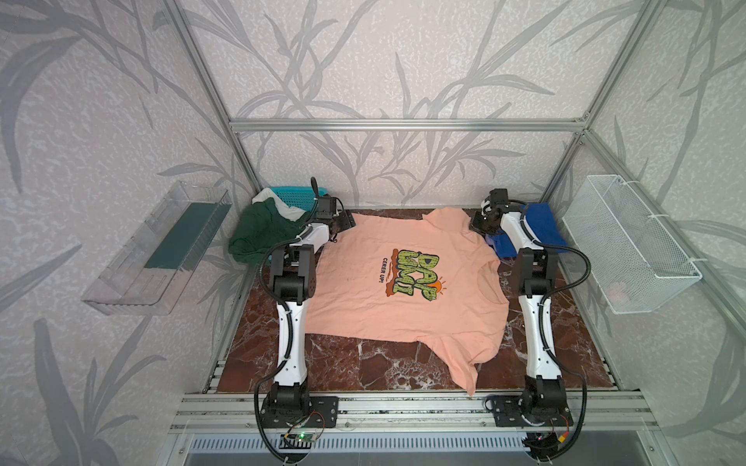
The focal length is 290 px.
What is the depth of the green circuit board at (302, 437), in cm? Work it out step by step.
True size ≈ 7.5 cm
Edge pixels: (287, 437), (316, 437)
Size in the image = 316 - 287 = 29 px
Distance = focal length × true size / size in the image = 290 × 7.5 / 29 = 75.0 cm
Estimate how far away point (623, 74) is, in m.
0.833
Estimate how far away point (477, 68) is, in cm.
86.0
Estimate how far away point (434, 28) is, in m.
0.782
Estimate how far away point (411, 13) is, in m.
0.753
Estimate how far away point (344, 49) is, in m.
0.819
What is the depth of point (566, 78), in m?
0.883
